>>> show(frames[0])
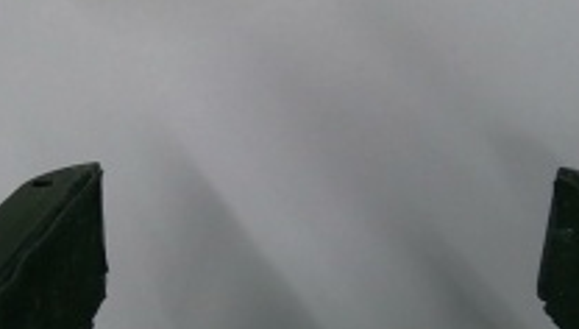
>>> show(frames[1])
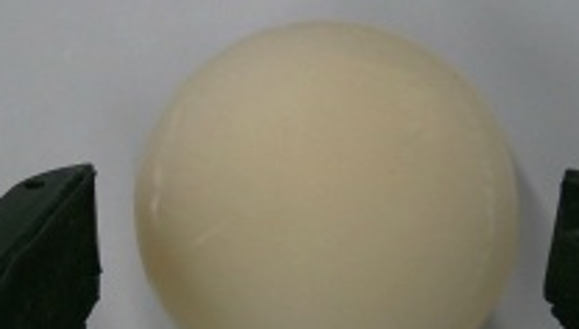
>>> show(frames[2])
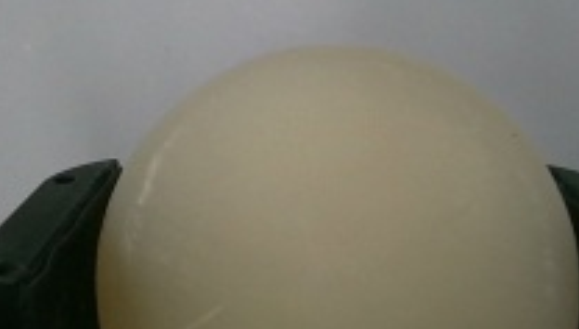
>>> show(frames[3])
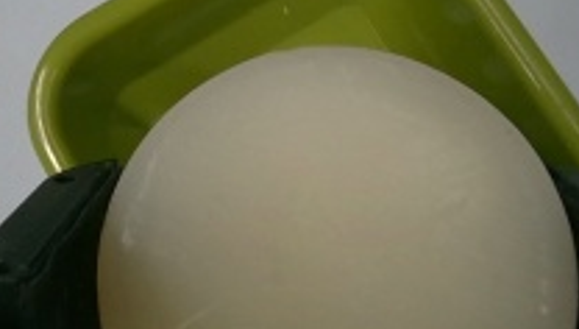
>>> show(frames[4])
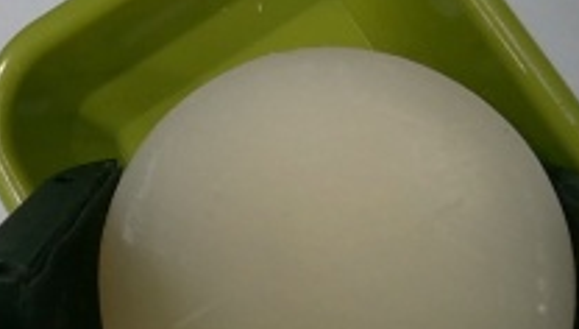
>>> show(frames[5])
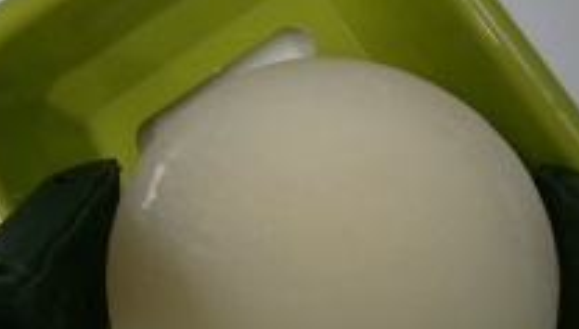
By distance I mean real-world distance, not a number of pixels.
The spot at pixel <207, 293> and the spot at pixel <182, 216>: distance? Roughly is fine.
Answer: 1 cm.
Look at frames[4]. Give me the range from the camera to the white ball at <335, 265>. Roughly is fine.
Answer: 7 cm.
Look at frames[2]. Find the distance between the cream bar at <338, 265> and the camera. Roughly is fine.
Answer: 7 cm.
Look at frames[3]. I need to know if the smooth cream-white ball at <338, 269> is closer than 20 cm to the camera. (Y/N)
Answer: Y.
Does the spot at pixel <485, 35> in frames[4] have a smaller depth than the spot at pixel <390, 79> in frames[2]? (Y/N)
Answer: N.
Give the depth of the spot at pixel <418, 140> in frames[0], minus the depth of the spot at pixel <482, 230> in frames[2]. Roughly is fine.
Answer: 6 cm.
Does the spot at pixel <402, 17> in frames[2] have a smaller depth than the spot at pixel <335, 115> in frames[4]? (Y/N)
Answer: N.
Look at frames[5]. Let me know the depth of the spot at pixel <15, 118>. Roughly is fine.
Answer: 11 cm.
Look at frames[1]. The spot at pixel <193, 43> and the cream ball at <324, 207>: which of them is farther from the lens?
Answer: The spot at pixel <193, 43>.
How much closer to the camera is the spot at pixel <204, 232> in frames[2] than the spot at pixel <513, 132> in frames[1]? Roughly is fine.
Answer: 6 cm.
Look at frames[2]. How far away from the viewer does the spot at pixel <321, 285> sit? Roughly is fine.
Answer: 7 cm.
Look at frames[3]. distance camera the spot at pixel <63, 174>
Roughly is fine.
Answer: 9 cm.
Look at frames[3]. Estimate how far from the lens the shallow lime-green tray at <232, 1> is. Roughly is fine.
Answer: 13 cm.
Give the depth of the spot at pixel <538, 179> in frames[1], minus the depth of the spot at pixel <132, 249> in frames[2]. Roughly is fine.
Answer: 6 cm.
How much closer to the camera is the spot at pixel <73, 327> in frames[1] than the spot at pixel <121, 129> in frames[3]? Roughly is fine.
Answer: 6 cm.
